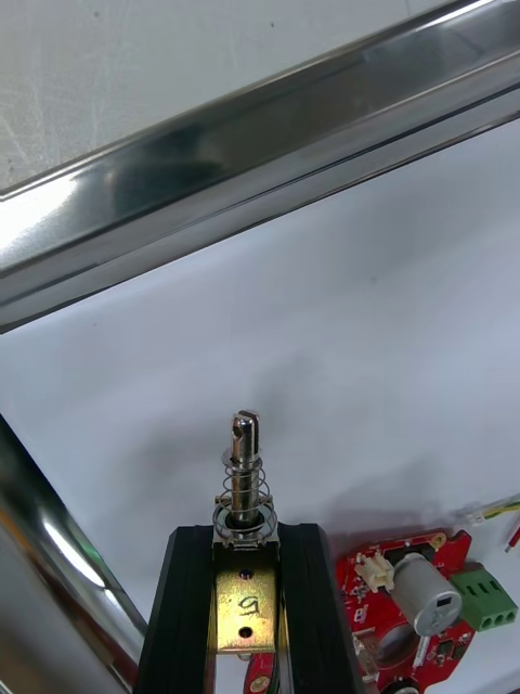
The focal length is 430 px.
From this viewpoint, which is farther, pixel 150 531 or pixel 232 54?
pixel 150 531

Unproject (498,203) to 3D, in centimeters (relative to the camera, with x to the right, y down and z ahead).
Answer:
(6.6, -3.5, 11.2)

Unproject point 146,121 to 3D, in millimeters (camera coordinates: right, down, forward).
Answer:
(-23, -48, 95)

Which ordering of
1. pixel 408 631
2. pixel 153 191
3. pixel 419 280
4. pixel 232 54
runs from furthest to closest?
pixel 408 631 > pixel 419 280 > pixel 232 54 > pixel 153 191

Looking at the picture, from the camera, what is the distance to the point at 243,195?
0.272 feet

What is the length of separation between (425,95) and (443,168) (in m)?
0.038

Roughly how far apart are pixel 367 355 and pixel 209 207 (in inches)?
2.46

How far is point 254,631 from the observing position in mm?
90

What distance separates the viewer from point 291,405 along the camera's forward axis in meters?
0.119

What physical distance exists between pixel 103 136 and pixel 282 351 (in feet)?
0.219

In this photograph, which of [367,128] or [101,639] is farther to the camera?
[101,639]

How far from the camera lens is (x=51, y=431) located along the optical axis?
109mm

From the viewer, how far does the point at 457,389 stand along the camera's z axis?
0.414 feet

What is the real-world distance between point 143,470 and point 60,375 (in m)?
0.034

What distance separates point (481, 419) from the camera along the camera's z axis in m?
0.131

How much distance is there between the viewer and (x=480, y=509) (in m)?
0.141

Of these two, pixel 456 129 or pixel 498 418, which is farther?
pixel 498 418

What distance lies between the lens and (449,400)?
127 mm

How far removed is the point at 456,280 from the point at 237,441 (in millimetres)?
75

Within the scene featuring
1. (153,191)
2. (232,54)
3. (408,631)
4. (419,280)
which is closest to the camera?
(153,191)

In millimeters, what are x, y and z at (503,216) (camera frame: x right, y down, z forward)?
(68, -32, 113)

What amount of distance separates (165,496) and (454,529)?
0.319 feet

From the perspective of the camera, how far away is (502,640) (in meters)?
0.162
